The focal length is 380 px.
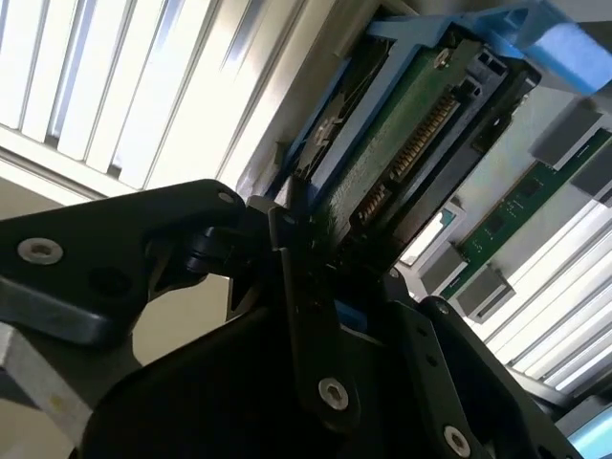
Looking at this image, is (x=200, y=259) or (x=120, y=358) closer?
(x=120, y=358)

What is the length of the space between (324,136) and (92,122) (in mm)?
159

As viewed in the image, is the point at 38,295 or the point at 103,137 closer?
the point at 38,295

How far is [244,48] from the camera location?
0.702ft

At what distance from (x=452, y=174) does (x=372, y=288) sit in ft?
0.137

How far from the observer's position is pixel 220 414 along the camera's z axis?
64mm

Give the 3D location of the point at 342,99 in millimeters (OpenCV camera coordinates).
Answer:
(19, -62, 182)

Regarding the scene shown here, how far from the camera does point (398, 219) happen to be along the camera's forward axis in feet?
0.363

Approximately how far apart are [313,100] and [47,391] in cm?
19.6

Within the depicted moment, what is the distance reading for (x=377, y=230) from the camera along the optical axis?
11.3cm

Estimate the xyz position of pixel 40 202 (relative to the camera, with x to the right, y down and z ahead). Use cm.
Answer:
(-19.0, -1.8, 27.1)

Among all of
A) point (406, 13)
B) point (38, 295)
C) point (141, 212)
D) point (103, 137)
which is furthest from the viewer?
point (103, 137)

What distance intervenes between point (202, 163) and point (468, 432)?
0.718 ft

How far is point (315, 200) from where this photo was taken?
0.476 feet

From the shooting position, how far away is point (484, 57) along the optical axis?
93 mm

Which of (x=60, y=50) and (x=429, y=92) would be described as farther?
(x=60, y=50)

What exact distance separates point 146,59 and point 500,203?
23.6 cm

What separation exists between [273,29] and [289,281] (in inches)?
6.72

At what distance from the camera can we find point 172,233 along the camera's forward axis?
94 millimetres

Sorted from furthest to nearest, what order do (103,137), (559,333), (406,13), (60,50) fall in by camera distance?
1. (559,333)
2. (103,137)
3. (60,50)
4. (406,13)

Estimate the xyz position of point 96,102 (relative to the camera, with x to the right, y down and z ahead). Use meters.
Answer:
(-0.129, -0.077, 0.233)

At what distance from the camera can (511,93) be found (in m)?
0.092

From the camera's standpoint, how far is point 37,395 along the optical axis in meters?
0.062
